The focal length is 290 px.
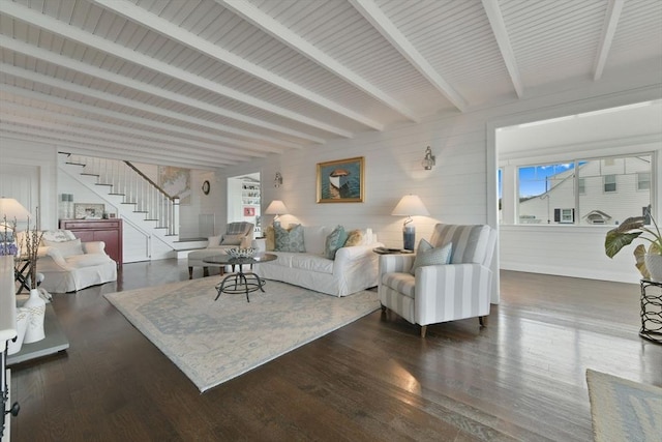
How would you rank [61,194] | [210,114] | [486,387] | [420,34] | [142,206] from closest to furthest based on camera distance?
[486,387] < [420,34] < [210,114] < [61,194] < [142,206]

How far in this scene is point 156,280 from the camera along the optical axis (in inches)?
194

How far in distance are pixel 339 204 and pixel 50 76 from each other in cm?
399

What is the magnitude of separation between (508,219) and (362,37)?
5.12m

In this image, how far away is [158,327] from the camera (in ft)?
8.92

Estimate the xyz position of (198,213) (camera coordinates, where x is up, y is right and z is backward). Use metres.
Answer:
(0.23, -4.20, -9.14)

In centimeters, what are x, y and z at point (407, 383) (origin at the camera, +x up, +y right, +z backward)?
(-104, 49, -185)

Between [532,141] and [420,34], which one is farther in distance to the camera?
[532,141]

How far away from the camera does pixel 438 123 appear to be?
406 cm

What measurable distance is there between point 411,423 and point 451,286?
55.8 inches

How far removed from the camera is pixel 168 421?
1.51 metres

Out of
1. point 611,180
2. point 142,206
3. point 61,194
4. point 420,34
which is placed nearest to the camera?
point 420,34

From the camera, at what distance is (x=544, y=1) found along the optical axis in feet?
6.56

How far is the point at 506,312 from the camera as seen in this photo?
3.25 metres

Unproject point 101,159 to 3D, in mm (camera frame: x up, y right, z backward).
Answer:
(1449, -5439, -6863)

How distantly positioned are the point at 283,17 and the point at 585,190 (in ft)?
19.1

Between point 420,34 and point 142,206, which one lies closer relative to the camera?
point 420,34

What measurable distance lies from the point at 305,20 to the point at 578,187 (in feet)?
18.5

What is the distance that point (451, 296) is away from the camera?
2.66m

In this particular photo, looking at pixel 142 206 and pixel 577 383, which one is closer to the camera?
pixel 577 383

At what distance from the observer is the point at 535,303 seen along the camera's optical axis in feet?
11.6

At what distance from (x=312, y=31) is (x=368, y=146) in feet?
8.93

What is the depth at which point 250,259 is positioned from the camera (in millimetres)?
3723
